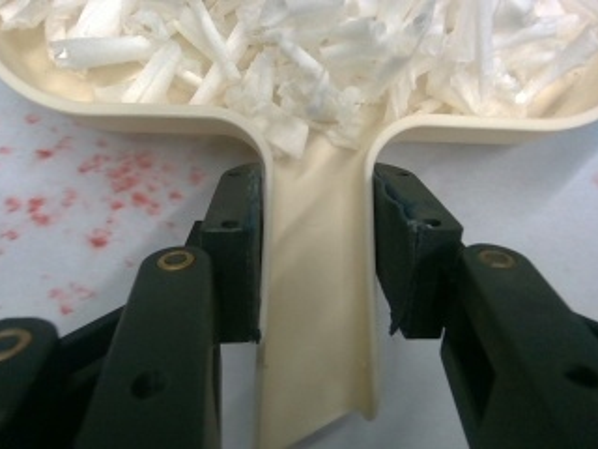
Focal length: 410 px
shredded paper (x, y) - 318,57
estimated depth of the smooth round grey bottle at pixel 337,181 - not in this picture
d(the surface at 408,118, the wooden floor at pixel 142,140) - not in view
